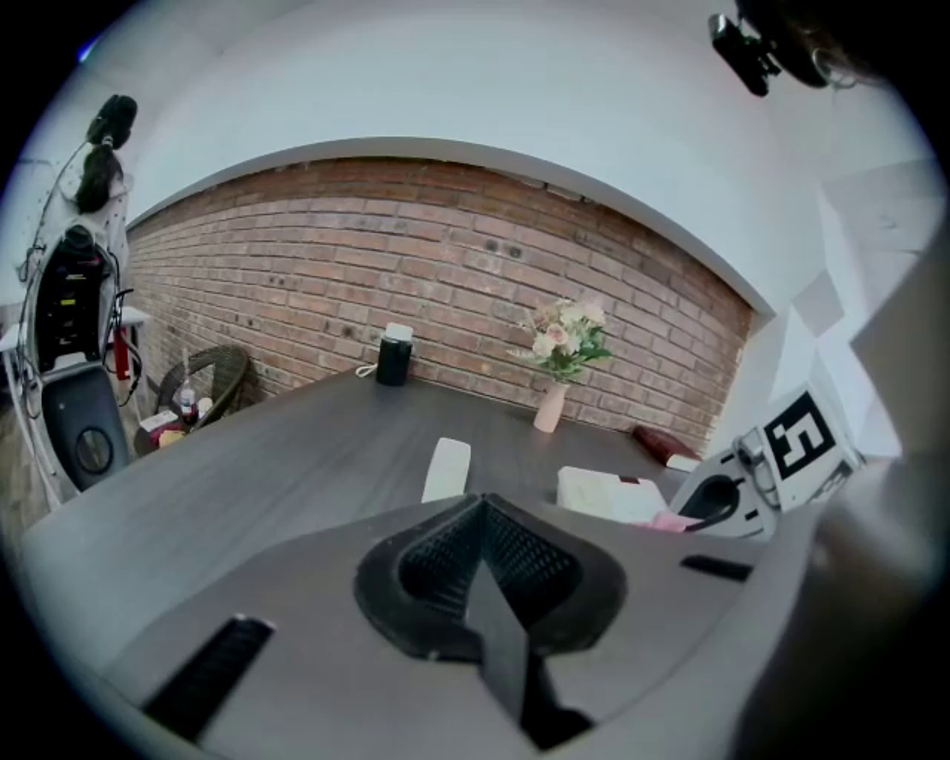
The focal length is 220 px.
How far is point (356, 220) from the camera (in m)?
0.579
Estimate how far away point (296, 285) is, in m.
0.629
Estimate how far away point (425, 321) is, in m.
0.649
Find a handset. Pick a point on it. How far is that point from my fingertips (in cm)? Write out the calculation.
Where the fingertips would meet: pixel (492, 483), depth ≈ 11.0 cm
Handset: pixel (444, 466), depth ≈ 25.6 cm
Ahead = object depth - fingertip depth = 25.6 - 11.0 = 14.6 cm
Right of the fingertips ≈ -4.7 cm
Down from the fingertips ≈ 5.0 cm
Distance = √(ahead² + right² + down²) = √(14.6² + (-4.7)² + 5.0²) = 16.1 cm
